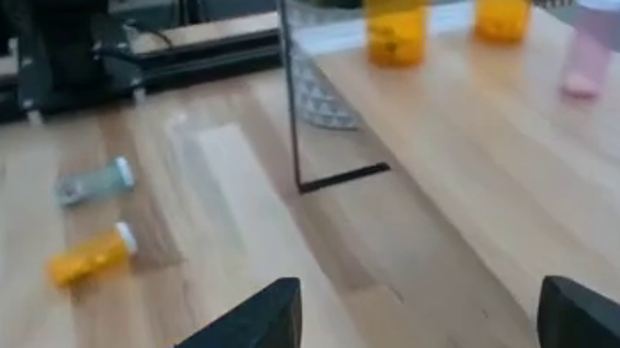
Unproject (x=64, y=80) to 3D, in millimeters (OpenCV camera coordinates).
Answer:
(-259, -99, 643)

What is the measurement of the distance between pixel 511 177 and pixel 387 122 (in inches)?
3.24

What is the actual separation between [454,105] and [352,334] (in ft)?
0.554

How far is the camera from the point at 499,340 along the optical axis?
37.1cm

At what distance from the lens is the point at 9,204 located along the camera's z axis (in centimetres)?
53.3

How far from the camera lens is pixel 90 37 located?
0.630 meters

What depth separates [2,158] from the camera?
59.3 centimetres

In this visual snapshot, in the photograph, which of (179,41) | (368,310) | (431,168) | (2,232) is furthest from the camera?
(179,41)

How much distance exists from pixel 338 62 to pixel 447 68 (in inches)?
2.89

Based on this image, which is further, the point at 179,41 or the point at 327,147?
the point at 179,41

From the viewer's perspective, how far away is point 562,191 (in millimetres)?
262

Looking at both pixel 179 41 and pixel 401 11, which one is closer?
pixel 401 11

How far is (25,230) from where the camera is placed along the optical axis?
1.648ft

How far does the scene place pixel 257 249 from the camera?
462mm

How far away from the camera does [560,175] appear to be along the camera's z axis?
0.272 m

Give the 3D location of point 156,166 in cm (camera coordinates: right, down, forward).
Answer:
(-14.5, -0.6, 56.6)

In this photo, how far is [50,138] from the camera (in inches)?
24.23

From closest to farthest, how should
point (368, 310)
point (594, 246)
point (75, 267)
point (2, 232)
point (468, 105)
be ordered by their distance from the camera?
point (594, 246) < point (468, 105) < point (368, 310) < point (75, 267) < point (2, 232)

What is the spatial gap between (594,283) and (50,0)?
0.544m

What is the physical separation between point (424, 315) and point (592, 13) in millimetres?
222

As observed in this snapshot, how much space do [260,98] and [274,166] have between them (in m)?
0.138

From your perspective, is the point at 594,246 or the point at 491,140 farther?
the point at 491,140

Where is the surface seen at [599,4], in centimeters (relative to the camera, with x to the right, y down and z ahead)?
(16.0, -9.4, 30.2)
